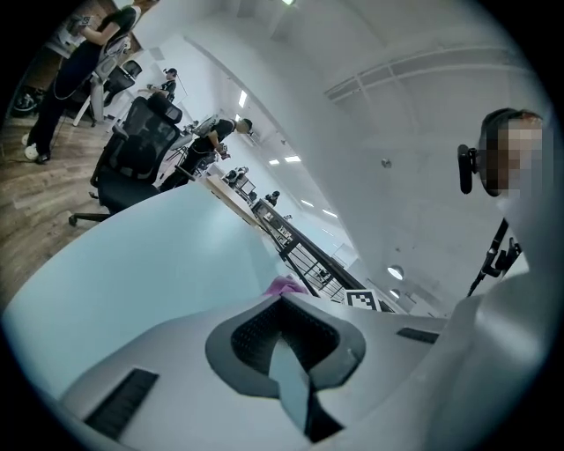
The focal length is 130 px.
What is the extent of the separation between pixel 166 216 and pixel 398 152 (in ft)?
11.005

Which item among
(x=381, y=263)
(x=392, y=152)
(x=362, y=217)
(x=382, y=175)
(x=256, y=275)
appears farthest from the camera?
(x=381, y=263)

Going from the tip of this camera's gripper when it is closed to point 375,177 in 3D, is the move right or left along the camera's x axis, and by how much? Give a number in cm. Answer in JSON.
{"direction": "right", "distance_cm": 221.7}

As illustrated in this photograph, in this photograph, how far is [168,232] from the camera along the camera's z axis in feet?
0.872

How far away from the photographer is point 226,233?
575mm

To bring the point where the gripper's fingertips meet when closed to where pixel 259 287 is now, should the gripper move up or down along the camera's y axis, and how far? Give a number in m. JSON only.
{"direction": "down", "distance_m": 0.168}

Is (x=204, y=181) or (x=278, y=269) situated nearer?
(x=278, y=269)

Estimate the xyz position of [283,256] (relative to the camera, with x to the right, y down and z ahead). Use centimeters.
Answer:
(0.4, 29.9, 117.6)

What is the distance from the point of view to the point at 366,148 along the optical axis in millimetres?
2413

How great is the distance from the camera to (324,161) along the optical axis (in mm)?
2607

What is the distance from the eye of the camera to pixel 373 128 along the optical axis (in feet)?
6.526

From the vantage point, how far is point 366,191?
313.8 centimetres

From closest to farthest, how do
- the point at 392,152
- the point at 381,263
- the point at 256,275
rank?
the point at 256,275, the point at 392,152, the point at 381,263

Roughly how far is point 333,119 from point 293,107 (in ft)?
2.962

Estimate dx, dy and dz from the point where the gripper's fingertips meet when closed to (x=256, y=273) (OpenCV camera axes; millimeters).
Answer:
(-111, 144, 391)

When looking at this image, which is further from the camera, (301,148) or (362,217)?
(362,217)

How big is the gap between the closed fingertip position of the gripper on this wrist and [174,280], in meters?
0.231

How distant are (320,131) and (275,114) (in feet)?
3.151

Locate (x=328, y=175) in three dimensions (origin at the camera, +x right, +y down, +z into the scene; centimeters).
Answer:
(100.9, -107.2, 277.8)

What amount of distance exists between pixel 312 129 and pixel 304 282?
2.670 metres

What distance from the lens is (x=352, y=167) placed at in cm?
282.0

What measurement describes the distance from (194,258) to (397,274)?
4453 mm

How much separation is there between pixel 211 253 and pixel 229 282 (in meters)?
0.105

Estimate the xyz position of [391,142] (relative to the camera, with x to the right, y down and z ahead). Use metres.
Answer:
(2.113, -1.588, 1.904)

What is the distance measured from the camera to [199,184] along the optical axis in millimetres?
789

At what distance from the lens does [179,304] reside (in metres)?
0.168
